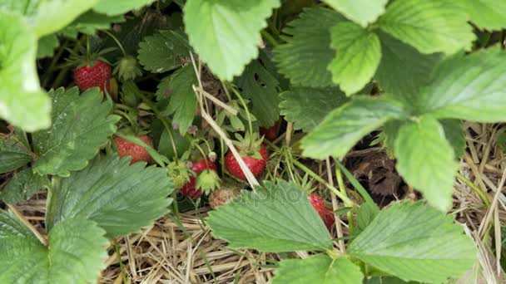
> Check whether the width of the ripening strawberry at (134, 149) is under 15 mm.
nope
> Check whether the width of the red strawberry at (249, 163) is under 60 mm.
yep
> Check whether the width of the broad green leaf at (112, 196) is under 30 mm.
nope
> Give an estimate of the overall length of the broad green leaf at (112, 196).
76 mm
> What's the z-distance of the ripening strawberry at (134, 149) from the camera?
701 mm
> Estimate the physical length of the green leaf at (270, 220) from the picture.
70 mm
